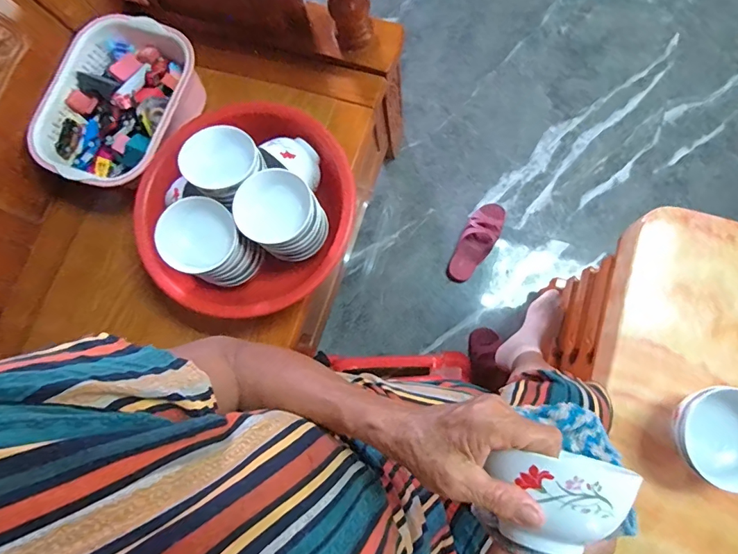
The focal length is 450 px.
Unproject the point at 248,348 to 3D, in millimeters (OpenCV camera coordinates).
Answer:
(-101, 61, 388)

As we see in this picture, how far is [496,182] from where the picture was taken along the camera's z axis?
1.230 m

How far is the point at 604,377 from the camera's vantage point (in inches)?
21.86

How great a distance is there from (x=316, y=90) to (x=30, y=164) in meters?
0.527

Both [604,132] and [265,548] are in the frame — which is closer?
[265,548]

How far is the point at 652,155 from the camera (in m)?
1.193

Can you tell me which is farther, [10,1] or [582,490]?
[10,1]

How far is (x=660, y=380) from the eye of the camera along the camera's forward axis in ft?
1.766

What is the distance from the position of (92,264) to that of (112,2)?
0.537 meters

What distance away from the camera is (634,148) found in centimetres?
120.6

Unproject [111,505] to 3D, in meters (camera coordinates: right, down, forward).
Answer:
(-0.111, 0.100, 0.203)

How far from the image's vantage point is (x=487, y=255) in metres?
1.151

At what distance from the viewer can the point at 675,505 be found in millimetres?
507

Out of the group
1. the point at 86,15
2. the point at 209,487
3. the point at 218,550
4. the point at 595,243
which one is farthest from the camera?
the point at 595,243

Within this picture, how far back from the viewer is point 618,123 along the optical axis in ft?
4.041

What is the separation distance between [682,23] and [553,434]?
162.0 cm

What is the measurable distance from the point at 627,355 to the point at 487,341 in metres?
0.546

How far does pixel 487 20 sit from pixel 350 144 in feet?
2.694

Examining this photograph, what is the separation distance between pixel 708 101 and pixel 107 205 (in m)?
1.548

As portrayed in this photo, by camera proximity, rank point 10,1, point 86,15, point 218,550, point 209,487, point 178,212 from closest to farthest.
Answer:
1. point 218,550
2. point 209,487
3. point 178,212
4. point 10,1
5. point 86,15

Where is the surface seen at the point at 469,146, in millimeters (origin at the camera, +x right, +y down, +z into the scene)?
(293, -374, 1273)

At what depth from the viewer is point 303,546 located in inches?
10.20

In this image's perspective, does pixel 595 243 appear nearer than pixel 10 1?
No
